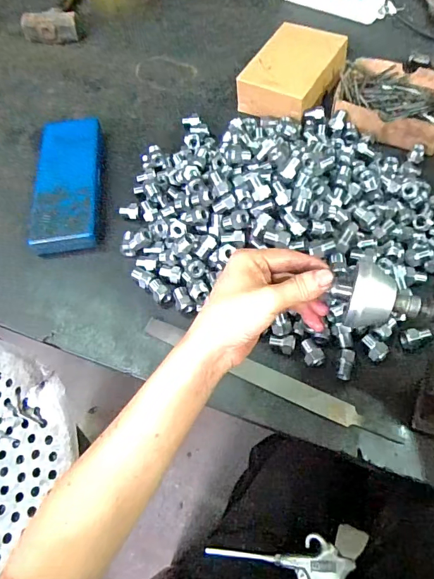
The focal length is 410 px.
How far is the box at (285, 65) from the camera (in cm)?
67.0
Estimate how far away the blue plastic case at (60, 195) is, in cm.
59.1
